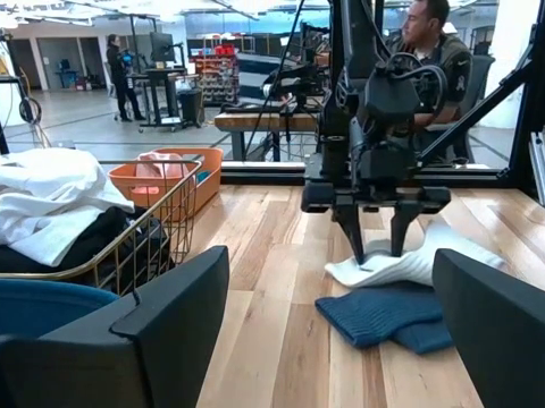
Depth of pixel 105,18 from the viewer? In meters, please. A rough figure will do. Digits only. 4.56
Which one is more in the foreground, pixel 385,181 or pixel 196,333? pixel 196,333
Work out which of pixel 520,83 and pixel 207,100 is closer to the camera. pixel 520,83
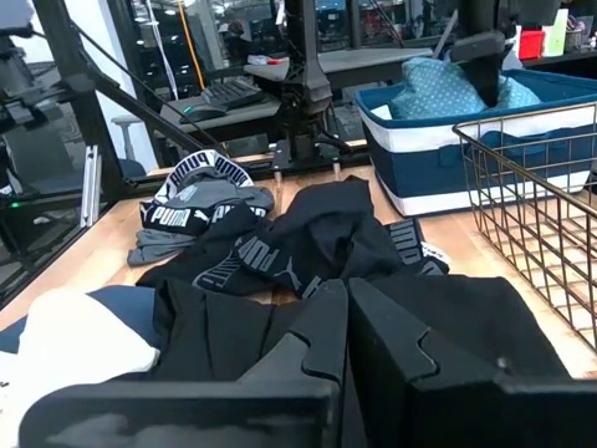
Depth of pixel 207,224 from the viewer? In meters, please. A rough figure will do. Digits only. 0.54
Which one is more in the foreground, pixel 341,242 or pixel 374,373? pixel 374,373
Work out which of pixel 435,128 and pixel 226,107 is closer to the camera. pixel 435,128
